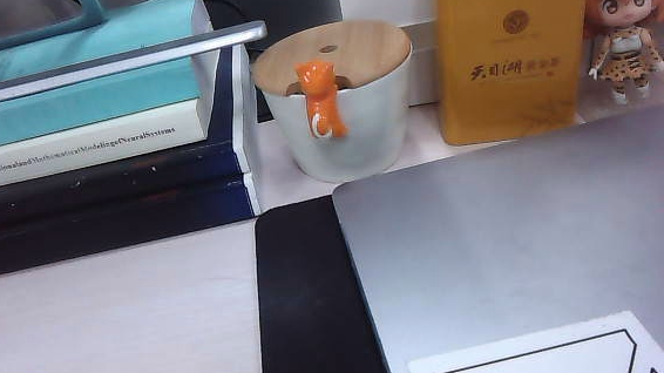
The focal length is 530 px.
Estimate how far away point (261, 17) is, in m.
0.56
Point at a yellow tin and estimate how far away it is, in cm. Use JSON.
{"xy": [508, 24], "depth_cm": 31.9}
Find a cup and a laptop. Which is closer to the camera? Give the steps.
Cup: at (336, 107), depth ≈ 31.1 cm
Laptop: at (500, 241), depth ≈ 26.0 cm
Comparison: 26.0 < 31.1
Closer to the camera: laptop
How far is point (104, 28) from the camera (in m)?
0.43
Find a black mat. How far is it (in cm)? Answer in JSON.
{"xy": [312, 346], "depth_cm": 25.6}
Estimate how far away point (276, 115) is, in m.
0.35
